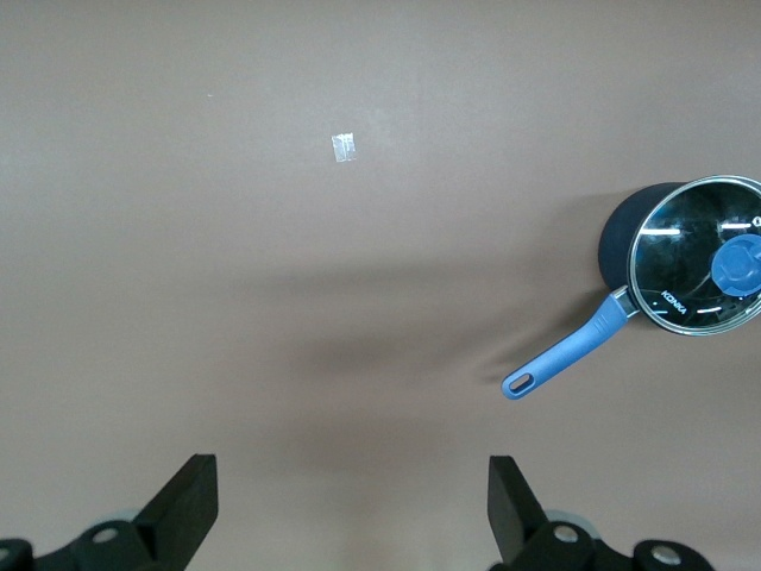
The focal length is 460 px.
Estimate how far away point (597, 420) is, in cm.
61.8
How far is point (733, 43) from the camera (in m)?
0.514
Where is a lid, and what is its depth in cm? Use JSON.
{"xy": [696, 249], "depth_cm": 50.0}
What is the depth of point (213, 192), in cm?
54.7
